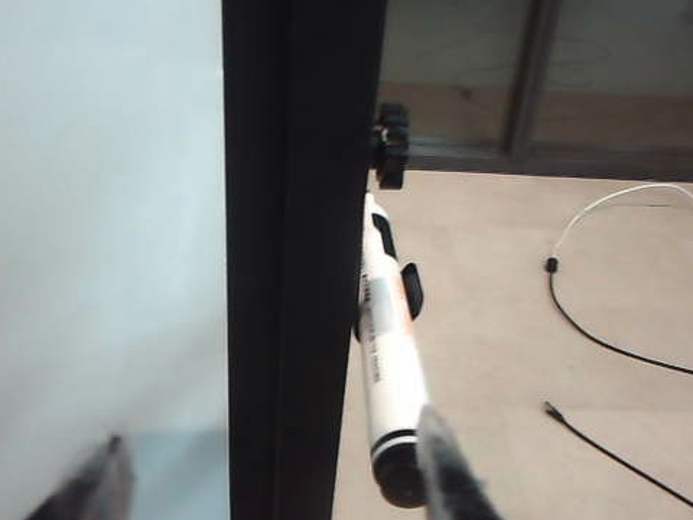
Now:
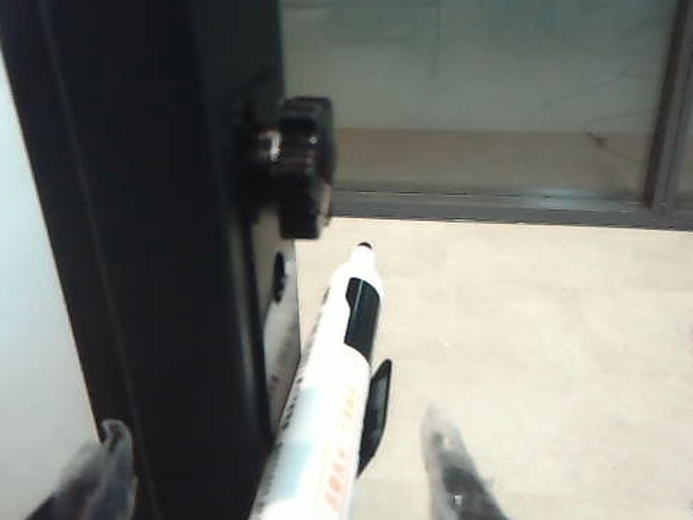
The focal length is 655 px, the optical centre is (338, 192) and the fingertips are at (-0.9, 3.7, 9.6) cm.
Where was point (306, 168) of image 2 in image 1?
[403, 151]
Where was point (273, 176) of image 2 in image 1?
[386, 155]
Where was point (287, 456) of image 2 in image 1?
[380, 313]
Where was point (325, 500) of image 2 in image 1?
[407, 333]
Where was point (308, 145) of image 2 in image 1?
[401, 136]
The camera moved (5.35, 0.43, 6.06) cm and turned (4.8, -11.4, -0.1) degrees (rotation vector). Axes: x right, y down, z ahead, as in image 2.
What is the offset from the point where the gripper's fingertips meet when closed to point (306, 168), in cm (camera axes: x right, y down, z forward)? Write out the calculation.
Same point in image 1: (403, 151)
Lens distortion: small
With the camera's turn undone = (403, 151) rotated by (-4.8, 11.4, 0.1) degrees = (539, 206)
Disparity in x = 539 − 306 = 233 px
Pixels from centre = 539 − 338 = 201 px
Depth = (focal length × move right − pixels from centre × move ahead) / disparity = (655 × 5.35 − 201 × 6.06) / 233 = (3504.25 − 1218.06) / 233 = 2286.19 / 233 = 9.8 cm
Right of the camera = (x − centre x) × depth / focal length = (306 − 338) × 9.8 / 655 = -0.5 cm
Down from the camera = (y − centre y) × depth / focal length = (168 − 192) × 9.8 / 655 = -0.4 cm
Offset = (right, down, depth) − fingertips = (-0.5, -0.4, 9.8) − (-0.9, 3.7, 9.6) = (0.4, -4.1, 0.2) cm
Would the fingertips close on that exact spot? no
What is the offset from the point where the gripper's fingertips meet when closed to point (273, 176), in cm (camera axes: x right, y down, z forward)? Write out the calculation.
Same point in image 1: (386, 155)
Lens distortion: small
With the camera's turn undone = (386, 155) rotated by (-4.8, 11.4, 0.1) degrees = (521, 210)
Disparity in x = 521 − 273 = 248 px
Pixels from centre = 521 − 338 = 183 px
Depth = (focal length × move right − pixels from centre × move ahead) / disparity = (655 × 5.35 − 183 × 6.06) / 248 = (3504.25 − 1108.98) / 248 = 2395.27 / 248 = 9.7 cm
Right of the camera = (x − centre x) × depth / focal length = (273 − 338) × 9.7 / 655 = -1.0 cm
Down from the camera = (y − centre y) × depth / focal length = (176 − 192) × 9.7 / 655 = -0.2 cm
Offset = (right, down, depth) − fingertips = (-1.0, -0.2, 9.7) − (-0.9, 3.7, 9.6) = (-0.1, -3.9, 0.1) cm
Would the fingertips close on that exact spot? no
